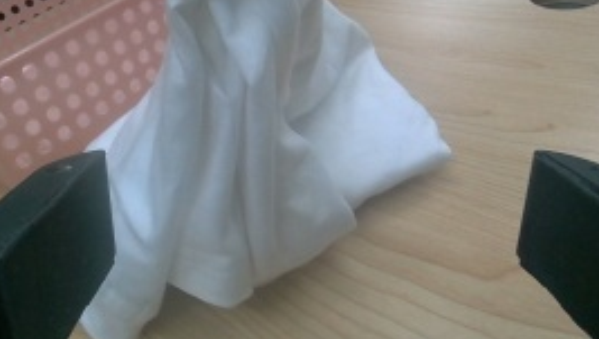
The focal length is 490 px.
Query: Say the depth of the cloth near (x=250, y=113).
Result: 15cm
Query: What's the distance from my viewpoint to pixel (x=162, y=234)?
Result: 17cm
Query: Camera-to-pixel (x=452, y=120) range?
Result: 28cm
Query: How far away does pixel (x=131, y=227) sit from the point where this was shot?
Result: 17cm
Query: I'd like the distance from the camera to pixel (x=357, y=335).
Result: 19cm
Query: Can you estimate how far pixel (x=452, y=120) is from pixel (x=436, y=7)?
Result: 15cm
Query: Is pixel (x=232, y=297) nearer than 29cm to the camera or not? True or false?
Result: True
